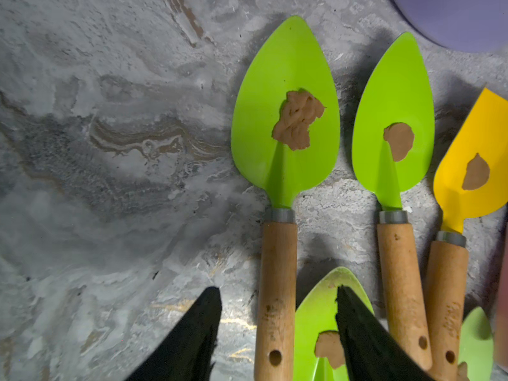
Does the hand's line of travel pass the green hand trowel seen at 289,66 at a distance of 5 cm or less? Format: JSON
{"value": false}

